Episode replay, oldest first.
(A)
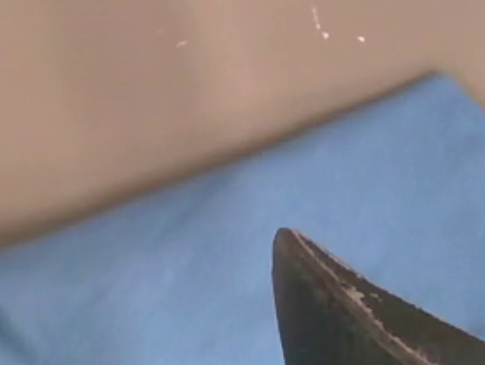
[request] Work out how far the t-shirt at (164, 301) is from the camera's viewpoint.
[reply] 254 millimetres
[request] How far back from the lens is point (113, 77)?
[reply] 244 millimetres
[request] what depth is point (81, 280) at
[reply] 253 millimetres
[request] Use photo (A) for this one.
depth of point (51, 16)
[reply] 242 millimetres
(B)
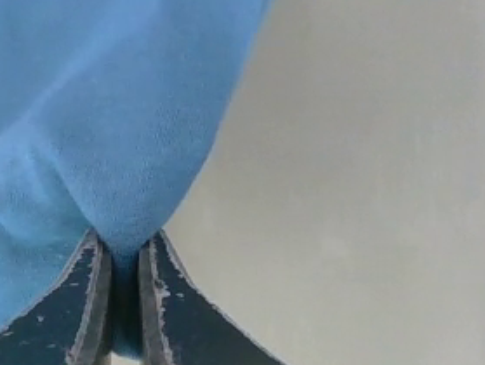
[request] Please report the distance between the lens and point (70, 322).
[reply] 92 millimetres
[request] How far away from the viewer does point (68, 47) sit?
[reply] 219 millimetres
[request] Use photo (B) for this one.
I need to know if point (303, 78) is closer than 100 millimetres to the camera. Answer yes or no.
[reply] no
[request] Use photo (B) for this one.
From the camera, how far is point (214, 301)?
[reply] 280 millimetres
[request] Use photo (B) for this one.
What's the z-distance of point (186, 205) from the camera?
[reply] 272 millimetres
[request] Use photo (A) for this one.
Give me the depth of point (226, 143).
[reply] 247 millimetres
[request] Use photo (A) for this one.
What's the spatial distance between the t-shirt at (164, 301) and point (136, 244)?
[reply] 24 millimetres
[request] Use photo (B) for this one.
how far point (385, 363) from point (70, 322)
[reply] 210 millimetres
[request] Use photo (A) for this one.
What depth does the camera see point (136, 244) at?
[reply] 251 millimetres
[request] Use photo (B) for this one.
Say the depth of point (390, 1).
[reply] 250 millimetres
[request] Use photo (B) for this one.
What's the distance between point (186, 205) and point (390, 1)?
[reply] 108 millimetres
